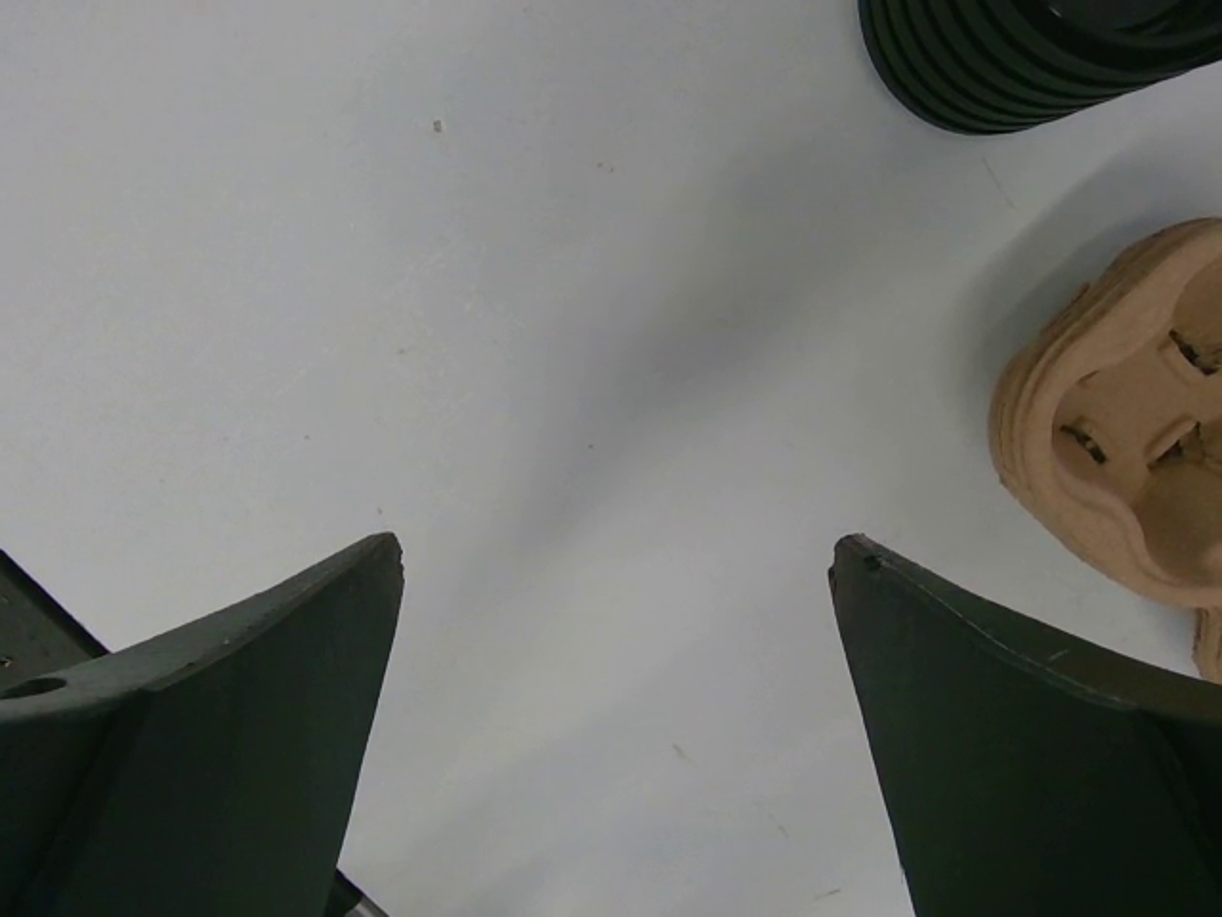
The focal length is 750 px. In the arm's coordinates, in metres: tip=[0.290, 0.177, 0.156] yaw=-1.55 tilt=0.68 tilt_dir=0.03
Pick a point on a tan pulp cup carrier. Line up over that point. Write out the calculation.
Tan pulp cup carrier: at (1104, 425)
Where the gripper would land: (620, 430)
Offset right in the picture ≈ 0.171 m
Offset up in the picture ≈ 0.005 m
Picture right, in the arm's axes = (cos(yaw), sin(yaw)) = (cos(-1.55), sin(-1.55)) = (0.021, -1.000)
Picture up, in the arm's axes = (-sin(yaw), cos(yaw)) = (1.000, 0.021)
Move = offset right · picture right + offset up · picture up = 0.171 · (0.021, -1.000) + 0.005 · (1.000, 0.021) = (0.009, -0.171) m
Target = tip + move = (0.290, 0.177) + (0.009, -0.171) = (0.299, 0.006) m
Distance to move = √(0.009² + (-0.171)²) = 0.171 m
Already lined up (within 0.02 m)? 0.171 ≥ 0.02, so no
